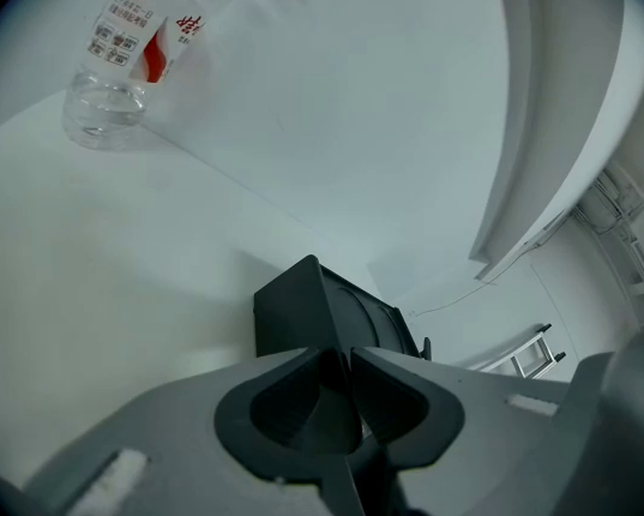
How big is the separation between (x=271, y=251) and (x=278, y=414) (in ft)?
0.642

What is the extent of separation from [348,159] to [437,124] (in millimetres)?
181

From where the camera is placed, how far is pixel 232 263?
17.3 centimetres

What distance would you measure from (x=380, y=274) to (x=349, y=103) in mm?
687

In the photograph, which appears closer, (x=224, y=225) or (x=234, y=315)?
(x=234, y=315)

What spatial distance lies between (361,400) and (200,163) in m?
0.298

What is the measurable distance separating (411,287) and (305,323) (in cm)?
134.0

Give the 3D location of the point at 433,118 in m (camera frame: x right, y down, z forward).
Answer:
(0.189, -0.243, 0.235)

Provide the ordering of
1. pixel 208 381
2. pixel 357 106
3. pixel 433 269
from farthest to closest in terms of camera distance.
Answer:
pixel 433 269
pixel 357 106
pixel 208 381

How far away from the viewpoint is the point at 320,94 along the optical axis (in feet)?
0.593

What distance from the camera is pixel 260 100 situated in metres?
0.169

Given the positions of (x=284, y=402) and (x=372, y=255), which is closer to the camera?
(x=284, y=402)

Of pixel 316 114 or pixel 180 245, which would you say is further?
pixel 316 114

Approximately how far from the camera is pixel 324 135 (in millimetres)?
231

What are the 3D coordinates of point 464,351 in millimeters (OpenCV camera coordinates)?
(1376, 903, 1348)

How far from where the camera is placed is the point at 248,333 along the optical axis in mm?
145

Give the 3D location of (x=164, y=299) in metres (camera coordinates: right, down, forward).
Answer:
(-0.111, 0.028, 0.104)

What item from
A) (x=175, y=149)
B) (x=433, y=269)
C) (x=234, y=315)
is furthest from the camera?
(x=433, y=269)

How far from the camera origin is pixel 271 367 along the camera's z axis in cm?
7.6

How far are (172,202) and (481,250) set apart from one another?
1594 millimetres

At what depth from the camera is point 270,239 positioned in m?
0.248

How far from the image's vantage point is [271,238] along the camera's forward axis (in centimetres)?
25.2

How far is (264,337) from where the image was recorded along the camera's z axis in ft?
0.446
